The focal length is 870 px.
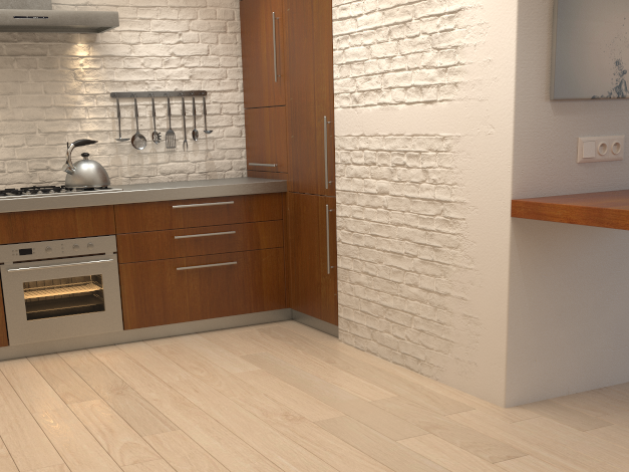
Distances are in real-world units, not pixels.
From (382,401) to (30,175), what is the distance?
2774 mm

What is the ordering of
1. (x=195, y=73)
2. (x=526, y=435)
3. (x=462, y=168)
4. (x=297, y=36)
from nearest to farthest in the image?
(x=526, y=435) → (x=462, y=168) → (x=297, y=36) → (x=195, y=73)

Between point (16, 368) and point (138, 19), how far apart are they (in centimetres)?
234

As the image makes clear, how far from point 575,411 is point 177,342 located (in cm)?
245

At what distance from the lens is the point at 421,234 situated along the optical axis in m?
4.34

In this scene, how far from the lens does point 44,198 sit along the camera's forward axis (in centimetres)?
490

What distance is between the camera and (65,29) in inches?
212

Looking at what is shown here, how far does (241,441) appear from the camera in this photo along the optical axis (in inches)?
139

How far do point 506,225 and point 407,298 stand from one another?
33.6 inches

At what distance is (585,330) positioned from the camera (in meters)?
4.04

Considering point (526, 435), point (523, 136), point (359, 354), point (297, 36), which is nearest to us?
point (526, 435)

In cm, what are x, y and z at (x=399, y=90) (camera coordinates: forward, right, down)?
(443, 41, -69)

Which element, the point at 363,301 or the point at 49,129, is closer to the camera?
the point at 363,301

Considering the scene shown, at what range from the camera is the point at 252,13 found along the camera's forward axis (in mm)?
5841

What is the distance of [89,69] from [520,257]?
3094mm

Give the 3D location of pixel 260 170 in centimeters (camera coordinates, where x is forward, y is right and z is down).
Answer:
(594, -36, -43)

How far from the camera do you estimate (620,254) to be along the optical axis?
409 cm

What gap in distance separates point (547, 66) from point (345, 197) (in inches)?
59.5

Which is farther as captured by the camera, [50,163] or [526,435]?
[50,163]

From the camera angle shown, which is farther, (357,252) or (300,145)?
(300,145)

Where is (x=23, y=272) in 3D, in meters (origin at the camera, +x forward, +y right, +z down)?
(4.90, -1.64, 0.20)

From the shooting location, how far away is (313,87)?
5199 mm

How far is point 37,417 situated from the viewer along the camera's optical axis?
3892mm
